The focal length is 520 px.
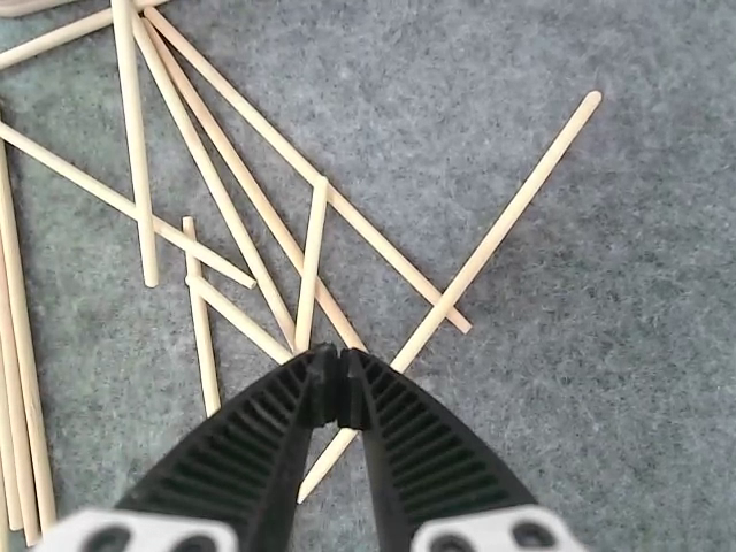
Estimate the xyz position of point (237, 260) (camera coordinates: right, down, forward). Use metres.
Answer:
(-0.058, -0.007, 0.213)

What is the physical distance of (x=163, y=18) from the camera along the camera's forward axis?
0.22 metres

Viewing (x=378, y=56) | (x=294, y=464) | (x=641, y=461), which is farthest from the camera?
(x=378, y=56)

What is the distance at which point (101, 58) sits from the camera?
0.23 meters

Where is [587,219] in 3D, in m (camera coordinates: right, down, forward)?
(0.080, -0.022, 0.201)

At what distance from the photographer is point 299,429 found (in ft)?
0.35

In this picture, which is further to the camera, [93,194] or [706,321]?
[93,194]

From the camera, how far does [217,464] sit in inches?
3.54

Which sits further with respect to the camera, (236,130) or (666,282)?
(236,130)

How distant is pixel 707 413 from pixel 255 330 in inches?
6.78

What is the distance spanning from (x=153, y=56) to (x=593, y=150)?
0.18m

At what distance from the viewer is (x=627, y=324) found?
19.6 cm

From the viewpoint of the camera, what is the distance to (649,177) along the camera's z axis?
0.20 m

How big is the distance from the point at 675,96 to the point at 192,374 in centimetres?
22.0

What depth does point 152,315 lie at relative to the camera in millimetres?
214

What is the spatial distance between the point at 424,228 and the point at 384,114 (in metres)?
0.05

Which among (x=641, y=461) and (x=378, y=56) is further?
(x=378, y=56)

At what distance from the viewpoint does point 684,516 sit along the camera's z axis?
18.7 centimetres

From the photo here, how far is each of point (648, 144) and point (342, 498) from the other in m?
0.18

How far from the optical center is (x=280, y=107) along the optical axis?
0.22 metres

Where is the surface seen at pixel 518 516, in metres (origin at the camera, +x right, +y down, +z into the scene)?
(0.020, 0.035, 0.076)

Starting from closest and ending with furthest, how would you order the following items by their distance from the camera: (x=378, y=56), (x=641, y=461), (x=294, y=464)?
(x=294, y=464) → (x=641, y=461) → (x=378, y=56)

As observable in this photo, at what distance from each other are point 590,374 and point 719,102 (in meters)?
0.12
